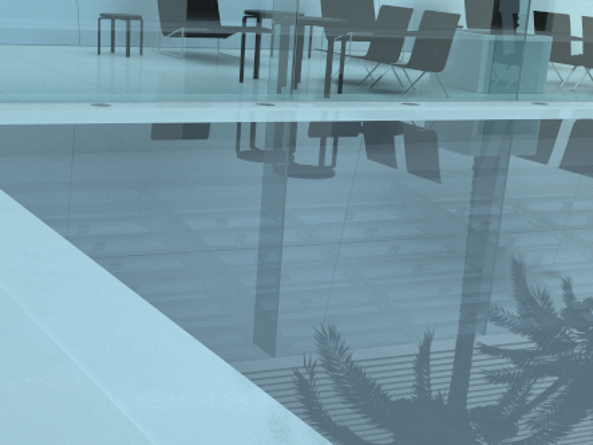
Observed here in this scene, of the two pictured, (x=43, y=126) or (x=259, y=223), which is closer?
(x=259, y=223)

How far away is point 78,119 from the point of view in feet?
33.7

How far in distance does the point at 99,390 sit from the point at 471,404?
132 cm

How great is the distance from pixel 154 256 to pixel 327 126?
5221 mm

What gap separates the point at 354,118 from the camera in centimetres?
1153

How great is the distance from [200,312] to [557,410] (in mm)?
1618

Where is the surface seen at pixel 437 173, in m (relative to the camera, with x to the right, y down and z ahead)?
(1.03, -0.34, 8.82)

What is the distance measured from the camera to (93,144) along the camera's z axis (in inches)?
360

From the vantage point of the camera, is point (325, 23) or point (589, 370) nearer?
point (589, 370)

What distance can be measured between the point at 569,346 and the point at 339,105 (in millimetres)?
7505

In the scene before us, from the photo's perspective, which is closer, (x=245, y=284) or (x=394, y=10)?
(x=245, y=284)

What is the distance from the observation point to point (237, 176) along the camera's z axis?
8.20 meters

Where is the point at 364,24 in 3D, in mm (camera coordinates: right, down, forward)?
(682, -1967, 12388)

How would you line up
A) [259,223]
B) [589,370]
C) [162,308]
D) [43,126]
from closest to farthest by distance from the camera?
[589,370]
[162,308]
[259,223]
[43,126]

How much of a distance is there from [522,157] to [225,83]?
3311 millimetres

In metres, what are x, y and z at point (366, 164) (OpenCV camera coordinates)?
(0.52, -0.42, 9.03)

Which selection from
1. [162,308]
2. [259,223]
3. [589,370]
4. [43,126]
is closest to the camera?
[589,370]

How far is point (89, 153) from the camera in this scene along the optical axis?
28.6ft

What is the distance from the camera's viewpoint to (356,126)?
11.0 m

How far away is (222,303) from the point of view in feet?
16.9

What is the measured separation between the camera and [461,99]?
13161 mm

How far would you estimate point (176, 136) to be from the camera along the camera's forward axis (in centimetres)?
980

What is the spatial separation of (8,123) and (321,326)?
18.6 feet
